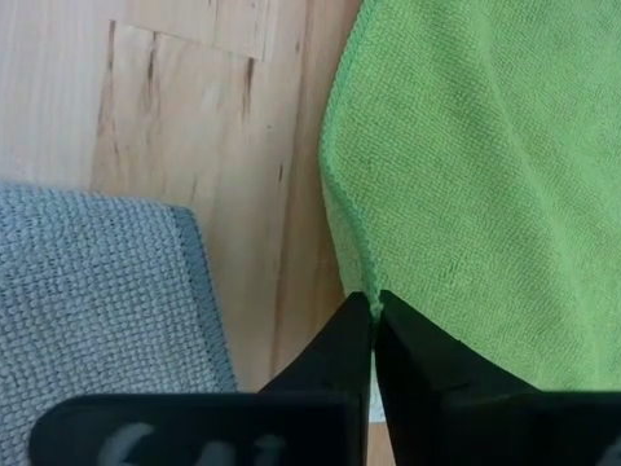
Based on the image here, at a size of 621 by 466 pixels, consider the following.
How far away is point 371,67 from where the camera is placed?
136 millimetres

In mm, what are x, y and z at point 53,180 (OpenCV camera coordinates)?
(-64, -13, 107)

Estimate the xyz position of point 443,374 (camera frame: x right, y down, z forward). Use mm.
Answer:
(20, 21, 62)

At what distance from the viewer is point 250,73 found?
0.406 feet

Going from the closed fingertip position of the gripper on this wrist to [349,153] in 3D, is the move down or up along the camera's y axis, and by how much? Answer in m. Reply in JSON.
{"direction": "up", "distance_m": 0.046}

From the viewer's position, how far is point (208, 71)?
120 mm

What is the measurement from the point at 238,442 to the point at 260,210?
0.094m

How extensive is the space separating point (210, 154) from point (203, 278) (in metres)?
0.036

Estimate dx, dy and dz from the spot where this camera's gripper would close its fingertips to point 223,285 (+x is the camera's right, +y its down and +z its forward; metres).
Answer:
(-0.041, -0.005, 0.014)

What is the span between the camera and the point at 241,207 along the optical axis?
0.124 m

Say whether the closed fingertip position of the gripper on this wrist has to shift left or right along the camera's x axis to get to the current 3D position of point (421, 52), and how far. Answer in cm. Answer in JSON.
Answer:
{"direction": "right", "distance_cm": 2.2}

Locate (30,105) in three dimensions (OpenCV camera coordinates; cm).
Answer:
(-6.8, -3.1, 10.5)

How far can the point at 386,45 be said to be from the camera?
0.137 meters

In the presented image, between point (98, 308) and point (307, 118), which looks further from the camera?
point (307, 118)

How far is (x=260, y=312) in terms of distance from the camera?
12.7 cm

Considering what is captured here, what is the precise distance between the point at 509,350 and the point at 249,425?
5.83 inches

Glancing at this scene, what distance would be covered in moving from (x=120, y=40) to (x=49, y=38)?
16 mm

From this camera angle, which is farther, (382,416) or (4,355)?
(382,416)

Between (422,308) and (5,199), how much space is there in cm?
12.1

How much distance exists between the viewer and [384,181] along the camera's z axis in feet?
0.453

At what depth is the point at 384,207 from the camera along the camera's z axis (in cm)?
13.8

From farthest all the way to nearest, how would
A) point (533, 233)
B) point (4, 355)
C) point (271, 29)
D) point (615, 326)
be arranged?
1. point (615, 326)
2. point (533, 233)
3. point (271, 29)
4. point (4, 355)

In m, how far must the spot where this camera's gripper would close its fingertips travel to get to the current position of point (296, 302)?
0.030

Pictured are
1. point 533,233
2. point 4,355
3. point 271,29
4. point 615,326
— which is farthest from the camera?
point 615,326

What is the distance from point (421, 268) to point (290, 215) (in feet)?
0.163

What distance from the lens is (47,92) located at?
0.106 metres

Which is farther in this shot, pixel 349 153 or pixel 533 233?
pixel 533 233
